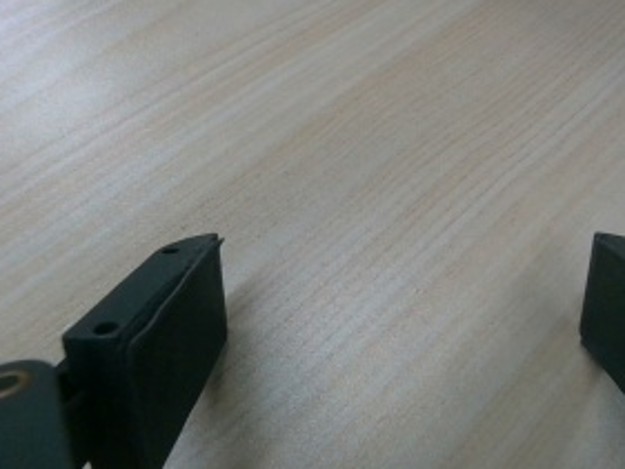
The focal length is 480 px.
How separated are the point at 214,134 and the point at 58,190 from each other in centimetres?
4.1

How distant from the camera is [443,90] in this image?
13.6 cm

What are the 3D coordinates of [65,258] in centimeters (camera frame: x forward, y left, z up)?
(12.0, 5.7, -0.6)

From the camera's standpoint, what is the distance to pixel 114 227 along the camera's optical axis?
0.403 ft

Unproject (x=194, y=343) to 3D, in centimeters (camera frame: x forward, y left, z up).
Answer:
(7.9, 1.8, -1.7)

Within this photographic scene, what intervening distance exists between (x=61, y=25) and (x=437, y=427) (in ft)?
0.530

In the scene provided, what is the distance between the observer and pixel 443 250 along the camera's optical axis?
112mm

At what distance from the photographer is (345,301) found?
4.27 inches

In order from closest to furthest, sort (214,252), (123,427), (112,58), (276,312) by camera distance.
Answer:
1. (123,427)
2. (214,252)
3. (276,312)
4. (112,58)

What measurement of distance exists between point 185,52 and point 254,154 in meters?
0.046

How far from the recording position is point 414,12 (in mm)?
153

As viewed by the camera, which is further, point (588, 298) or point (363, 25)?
point (363, 25)

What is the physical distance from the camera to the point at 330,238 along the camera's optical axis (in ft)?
0.382

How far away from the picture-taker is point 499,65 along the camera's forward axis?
5.49 inches

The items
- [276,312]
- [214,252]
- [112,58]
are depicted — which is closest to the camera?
[214,252]

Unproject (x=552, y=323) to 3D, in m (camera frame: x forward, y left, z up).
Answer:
(0.101, -0.053, -0.020)

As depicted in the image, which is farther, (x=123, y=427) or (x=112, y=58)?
(x=112, y=58)

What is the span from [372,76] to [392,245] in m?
0.056

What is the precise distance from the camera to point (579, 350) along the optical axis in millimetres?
98

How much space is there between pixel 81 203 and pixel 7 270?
2.2cm

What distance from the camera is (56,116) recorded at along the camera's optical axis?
0.142 meters

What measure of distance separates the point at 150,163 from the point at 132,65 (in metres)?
0.038

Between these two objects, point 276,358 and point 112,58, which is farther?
point 112,58
